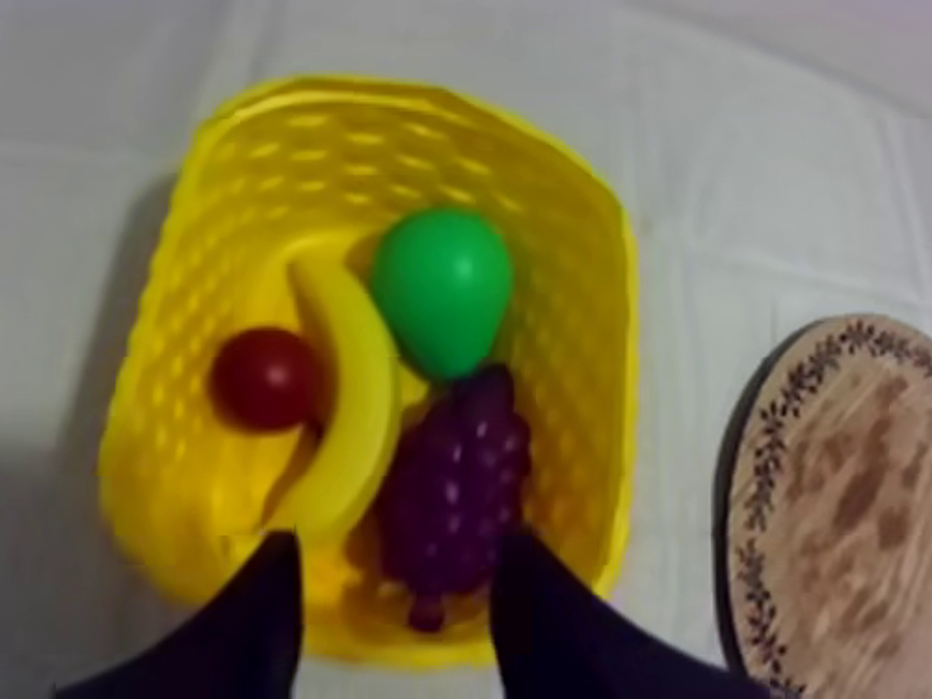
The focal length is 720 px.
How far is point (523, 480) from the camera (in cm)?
31.1
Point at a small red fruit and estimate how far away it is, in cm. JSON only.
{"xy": [266, 378], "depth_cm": 31.5}
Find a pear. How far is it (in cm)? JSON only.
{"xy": [443, 289], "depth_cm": 32.7}
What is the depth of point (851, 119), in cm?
48.9
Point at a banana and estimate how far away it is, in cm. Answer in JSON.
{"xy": [350, 400], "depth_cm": 31.6}
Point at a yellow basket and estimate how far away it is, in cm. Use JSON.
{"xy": [579, 279], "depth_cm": 31.3}
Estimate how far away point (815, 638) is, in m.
0.321
